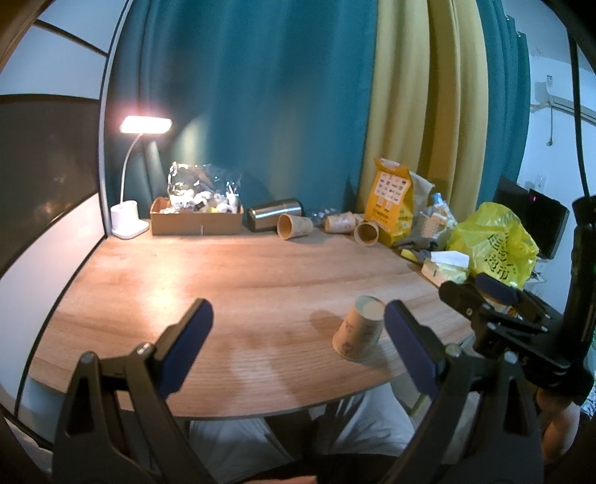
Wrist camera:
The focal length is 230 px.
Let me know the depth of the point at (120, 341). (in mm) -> It's roughly 236 mm from the lens.
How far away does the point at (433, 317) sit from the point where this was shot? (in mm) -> The point at (433, 317) sits about 397 mm away.
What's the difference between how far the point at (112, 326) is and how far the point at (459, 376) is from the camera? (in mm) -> 196 mm.
